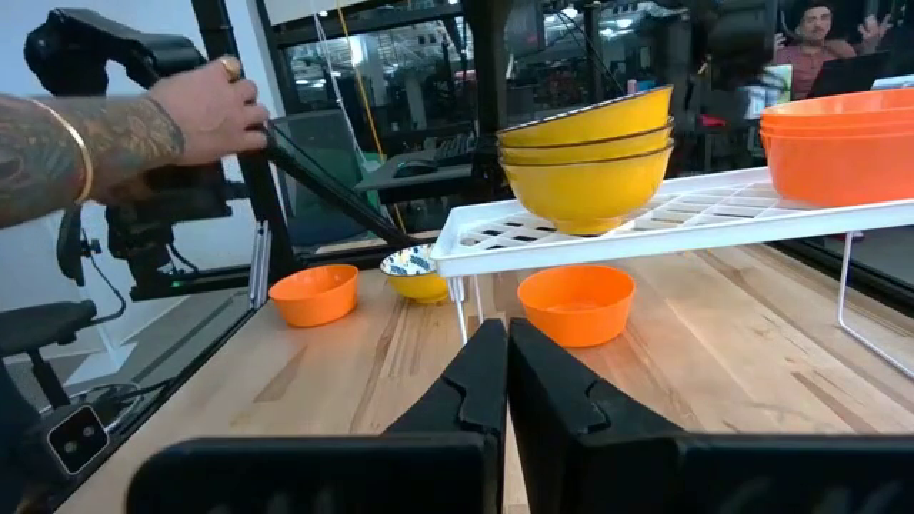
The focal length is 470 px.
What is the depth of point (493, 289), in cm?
61.9
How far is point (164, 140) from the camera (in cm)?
33.2
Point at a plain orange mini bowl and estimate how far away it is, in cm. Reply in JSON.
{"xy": [319, 301], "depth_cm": 58.4}
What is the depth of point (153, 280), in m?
0.82
